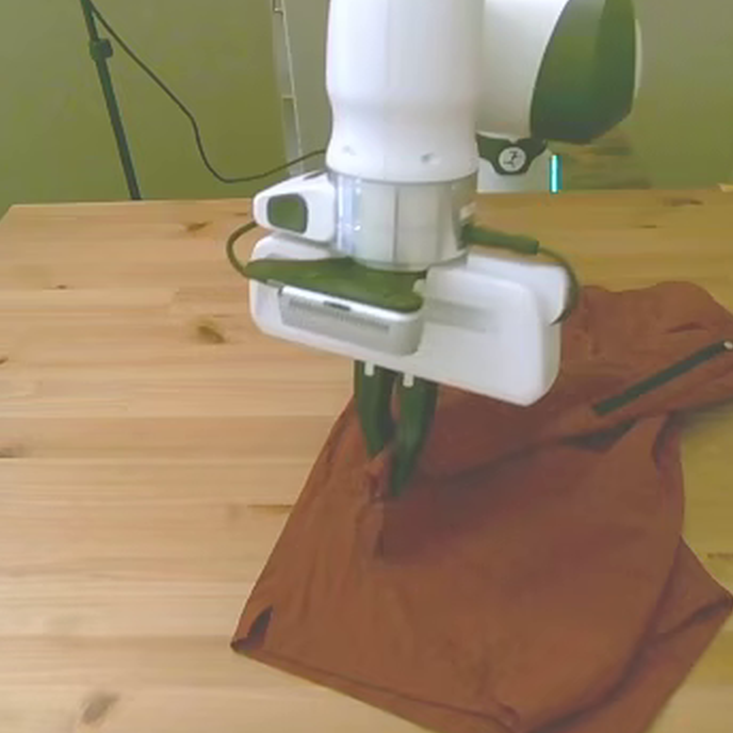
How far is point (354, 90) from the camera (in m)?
0.432
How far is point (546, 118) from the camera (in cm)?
50.2
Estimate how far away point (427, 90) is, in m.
0.423
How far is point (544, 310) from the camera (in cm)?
44.8
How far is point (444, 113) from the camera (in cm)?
43.4
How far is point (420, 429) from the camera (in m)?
0.527
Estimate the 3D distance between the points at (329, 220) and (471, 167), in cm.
8.4
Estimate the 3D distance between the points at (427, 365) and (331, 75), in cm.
17.4
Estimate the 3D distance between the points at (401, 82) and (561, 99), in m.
0.115
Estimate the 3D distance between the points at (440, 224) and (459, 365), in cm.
8.6
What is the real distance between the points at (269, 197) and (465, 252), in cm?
11.9
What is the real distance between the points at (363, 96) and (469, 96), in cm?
5.6
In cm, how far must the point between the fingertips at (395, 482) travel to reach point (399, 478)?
1.9
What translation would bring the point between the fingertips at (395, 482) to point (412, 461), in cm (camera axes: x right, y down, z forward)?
1.1, -1.9, -1.9
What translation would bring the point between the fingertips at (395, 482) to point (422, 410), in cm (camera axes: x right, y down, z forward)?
1.6, -5.5, -3.9
